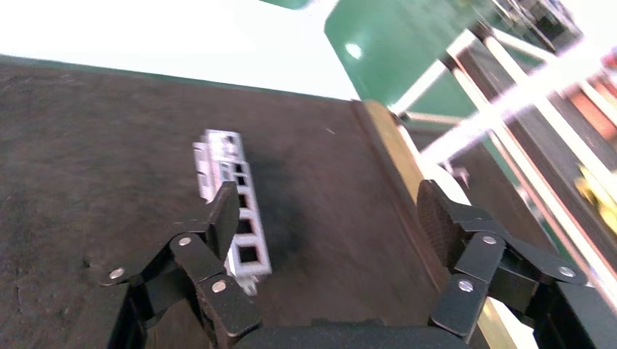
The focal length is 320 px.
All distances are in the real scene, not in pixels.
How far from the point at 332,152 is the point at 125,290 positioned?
0.301 metres

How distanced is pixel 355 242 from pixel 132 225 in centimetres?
20.2

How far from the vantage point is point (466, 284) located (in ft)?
0.284

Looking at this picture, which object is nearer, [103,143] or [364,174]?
[103,143]

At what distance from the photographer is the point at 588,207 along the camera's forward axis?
2.405 ft

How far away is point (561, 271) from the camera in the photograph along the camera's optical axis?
95 mm

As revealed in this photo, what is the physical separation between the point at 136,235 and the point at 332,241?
170 millimetres

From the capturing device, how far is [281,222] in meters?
0.293

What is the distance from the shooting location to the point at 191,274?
9.4 centimetres

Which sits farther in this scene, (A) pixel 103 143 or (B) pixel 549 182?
(B) pixel 549 182

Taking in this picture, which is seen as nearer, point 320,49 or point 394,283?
point 394,283

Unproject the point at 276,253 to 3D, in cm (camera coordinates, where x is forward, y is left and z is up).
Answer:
(27.5, 2.8, -6.5)

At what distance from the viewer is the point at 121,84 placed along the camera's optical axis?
0.288 m

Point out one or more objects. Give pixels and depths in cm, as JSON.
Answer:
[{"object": "felt", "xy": [108, 145], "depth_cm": 25.3}]

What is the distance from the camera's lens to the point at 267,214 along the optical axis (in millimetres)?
290

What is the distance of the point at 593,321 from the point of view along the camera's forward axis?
76 mm

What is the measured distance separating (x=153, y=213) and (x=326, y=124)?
0.743ft

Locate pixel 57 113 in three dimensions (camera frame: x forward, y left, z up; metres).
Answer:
(0.247, 0.198, 0.051)
